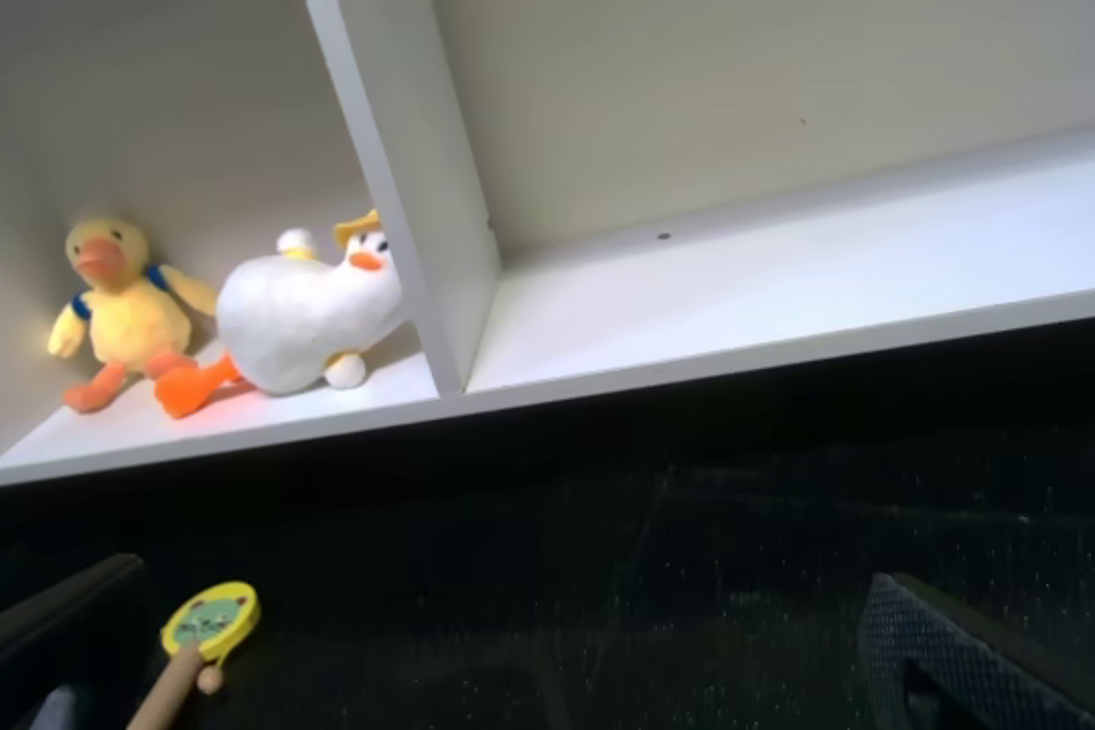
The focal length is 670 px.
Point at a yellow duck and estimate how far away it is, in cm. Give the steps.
Pixel: (130, 307)
Edges: (64, 310), (188, 331)
Span in pixels = √((188 - 64)² + (331 - 310)²) = 126 px
Physical span ≈ 8.6 cm
Distance = focal length × physical span / span in pixels = 670 × 8.6 / 126 = 45.7 cm
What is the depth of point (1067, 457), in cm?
29.5
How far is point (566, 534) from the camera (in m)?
0.344
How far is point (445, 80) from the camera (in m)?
0.397
